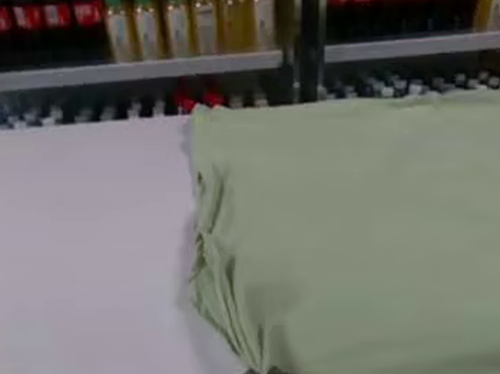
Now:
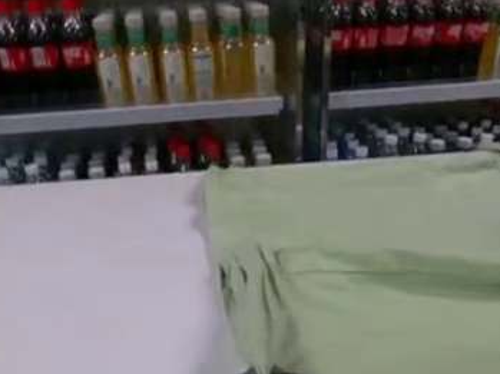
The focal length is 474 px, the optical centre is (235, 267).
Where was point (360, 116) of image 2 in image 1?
[358, 69]
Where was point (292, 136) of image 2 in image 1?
[291, 90]
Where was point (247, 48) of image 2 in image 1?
[247, 3]
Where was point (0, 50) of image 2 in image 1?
[16, 9]
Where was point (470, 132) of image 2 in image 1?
[466, 84]
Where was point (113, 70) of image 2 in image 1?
[121, 27]
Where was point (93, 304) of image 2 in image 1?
[102, 211]
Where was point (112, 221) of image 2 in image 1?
[117, 154]
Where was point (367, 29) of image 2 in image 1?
out of view
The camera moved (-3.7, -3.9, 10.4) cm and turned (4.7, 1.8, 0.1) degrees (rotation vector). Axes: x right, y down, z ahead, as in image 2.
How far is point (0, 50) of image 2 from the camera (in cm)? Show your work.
Same point in image 1: (16, 9)
Lens distortion: small
Without the rotation = (16, 9) rotated by (-4.7, -1.8, -0.1) degrees = (6, 54)
Disparity in x = 6 - 0 = 6 px, too small to triangulate
Depth by eye ≈ 103.9 cm
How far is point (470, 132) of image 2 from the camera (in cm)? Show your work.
Same point in image 1: (466, 84)
Lens distortion: small
Without the rotation = (466, 84) rotated by (-4.7, -1.8, -0.1) degrees = (442, 129)
Disparity in x = 442 - 470 = -28 px
Pixels from centre = 442 - 235 = 207 px
Depth = (focal length · move right - pixels from centre · move ahead) / disparity = (474 · (-3.7) - 207 · 10.4) / (-28) = (-1753.8 - 2152.8) / (-28) = -3906.6 / (-28) = 139.5 cm
